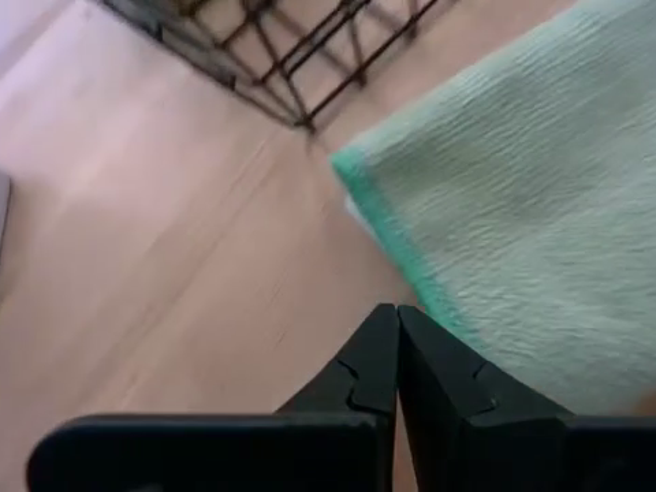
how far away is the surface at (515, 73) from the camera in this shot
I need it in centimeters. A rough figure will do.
Roughly 11 centimeters.

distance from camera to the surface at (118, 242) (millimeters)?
The camera is 175 millimeters from the surface at (118, 242).

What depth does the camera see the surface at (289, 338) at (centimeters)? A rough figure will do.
The surface at (289, 338) sits about 14 centimeters away.

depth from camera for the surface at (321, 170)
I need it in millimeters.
157 millimeters, roughly.

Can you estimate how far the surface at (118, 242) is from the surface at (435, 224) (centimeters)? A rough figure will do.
It comes to 12 centimeters.

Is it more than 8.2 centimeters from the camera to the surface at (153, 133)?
Yes

